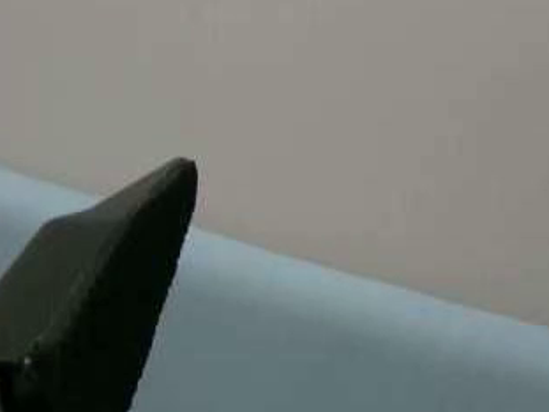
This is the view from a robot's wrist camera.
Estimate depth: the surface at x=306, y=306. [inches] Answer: Around 14.9 in
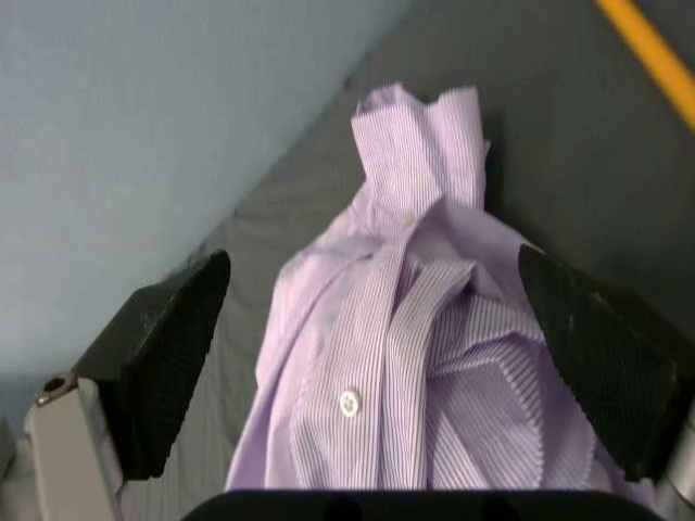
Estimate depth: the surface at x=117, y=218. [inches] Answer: Around 23.7 in
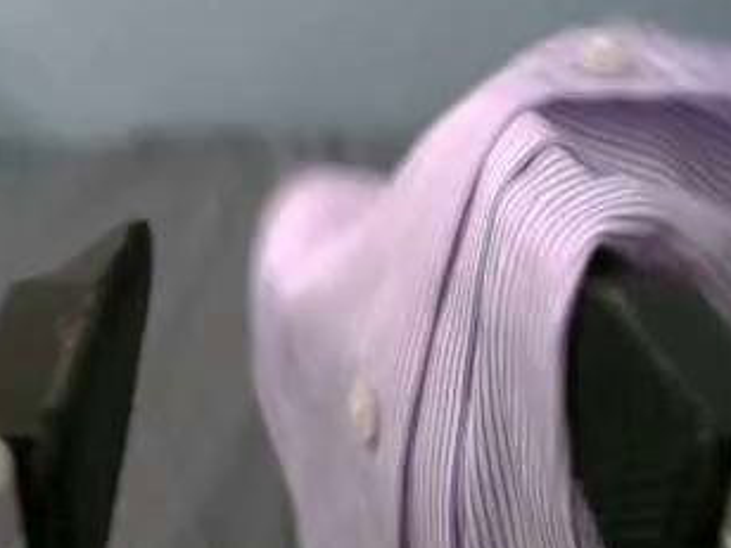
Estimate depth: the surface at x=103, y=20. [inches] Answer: Around 36.7 in
